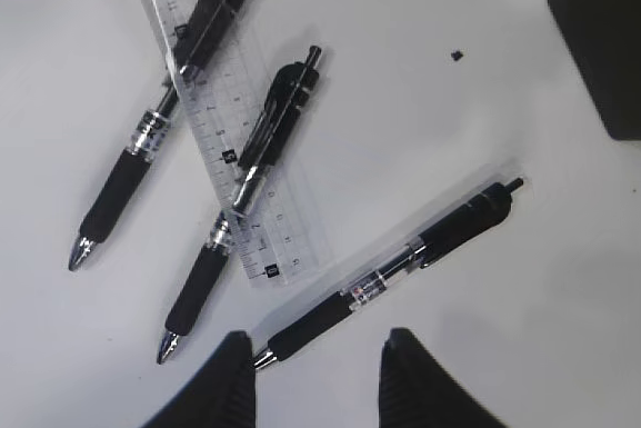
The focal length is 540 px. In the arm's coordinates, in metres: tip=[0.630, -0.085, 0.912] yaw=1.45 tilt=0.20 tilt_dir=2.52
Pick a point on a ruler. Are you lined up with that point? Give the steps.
Ruler: at (236, 142)
Where the gripper would land: (285, 225)
Offset right in the picture ≈ -0.019 m
Offset up in the picture ≈ 0.035 m
Picture right, in the arm's axes = (cos(yaw), sin(yaw)) = (cos(1.45), sin(1.45)) = (0.121, 0.993)
Picture up, in the arm's axes = (-sin(yaw), cos(yaw)) = (-0.993, 0.121)
Move = offset right × picture right + offset up × picture up = -0.019 × (0.121, 0.993) + 0.035 × (-0.993, 0.121) = (-0.037, -0.015) m
Target = tip + move = (0.630, -0.085) + (-0.037, -0.015) = (0.593, -0.100) m
Distance to move = √((-0.037)² + (-0.015)²) = 0.040 m
Lined up (within 0.02 m)? 0.040 ≥ 0.02, so no
